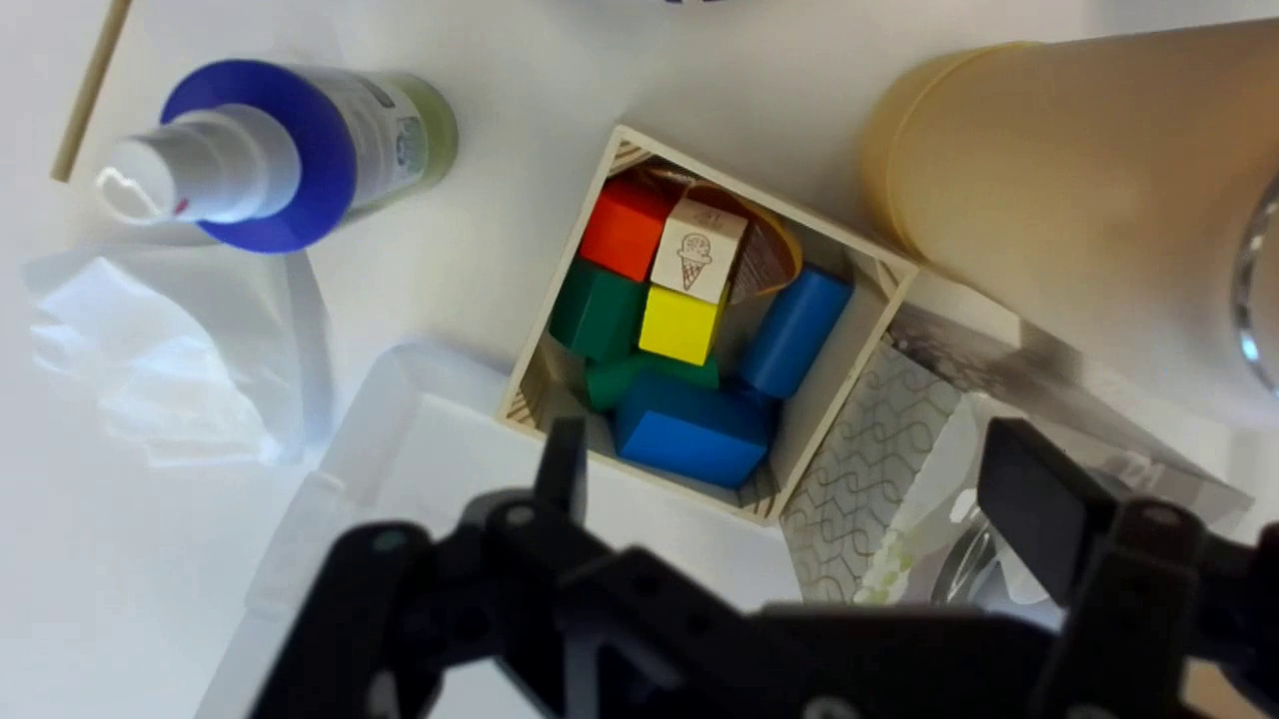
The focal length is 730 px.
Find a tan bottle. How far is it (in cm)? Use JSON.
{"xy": [1072, 158], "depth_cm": 19.6}
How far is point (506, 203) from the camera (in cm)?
33.1
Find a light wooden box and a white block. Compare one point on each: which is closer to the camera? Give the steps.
Light wooden box: at (544, 390), depth ~ 32.5 cm
White block: at (703, 231), depth ~ 28.8 cm
Depths: 28.8 < 32.5
Closer to the camera: white block
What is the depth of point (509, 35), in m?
0.307
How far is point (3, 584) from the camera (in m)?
0.393
